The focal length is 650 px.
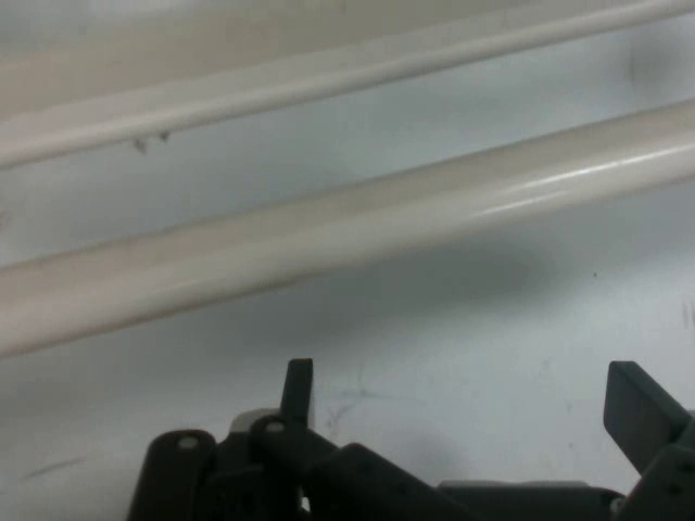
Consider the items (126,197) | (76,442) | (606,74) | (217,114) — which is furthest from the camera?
(606,74)

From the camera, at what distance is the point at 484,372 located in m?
0.279

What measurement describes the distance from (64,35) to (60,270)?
187mm

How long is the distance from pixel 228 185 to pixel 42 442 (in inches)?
5.06

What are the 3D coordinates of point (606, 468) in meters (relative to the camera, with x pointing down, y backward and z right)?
(0.086, -0.272, 0.106)

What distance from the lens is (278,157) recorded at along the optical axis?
0.298 metres

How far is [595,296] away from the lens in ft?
0.953

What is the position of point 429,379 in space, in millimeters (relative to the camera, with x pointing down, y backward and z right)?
(50, -276, 34)

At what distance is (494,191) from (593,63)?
0.185 meters

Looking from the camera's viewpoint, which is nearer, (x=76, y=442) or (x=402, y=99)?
(x=76, y=442)

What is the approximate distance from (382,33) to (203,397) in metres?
0.174

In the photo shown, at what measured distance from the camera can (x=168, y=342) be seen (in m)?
0.272

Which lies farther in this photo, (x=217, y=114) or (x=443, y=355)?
(x=443, y=355)

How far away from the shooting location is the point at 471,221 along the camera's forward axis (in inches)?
6.89

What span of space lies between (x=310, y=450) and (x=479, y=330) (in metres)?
0.174

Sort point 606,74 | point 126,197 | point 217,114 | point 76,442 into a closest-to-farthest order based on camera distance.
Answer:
1. point 217,114
2. point 76,442
3. point 126,197
4. point 606,74

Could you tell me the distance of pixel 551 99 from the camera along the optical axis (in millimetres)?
315

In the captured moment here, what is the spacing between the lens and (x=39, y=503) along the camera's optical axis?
253 mm

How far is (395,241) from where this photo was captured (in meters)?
0.174

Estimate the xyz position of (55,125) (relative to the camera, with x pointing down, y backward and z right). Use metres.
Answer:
(-0.028, -0.140, -0.062)

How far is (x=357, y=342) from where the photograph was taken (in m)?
0.278

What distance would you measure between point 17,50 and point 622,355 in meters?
0.301

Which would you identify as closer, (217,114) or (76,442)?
(217,114)
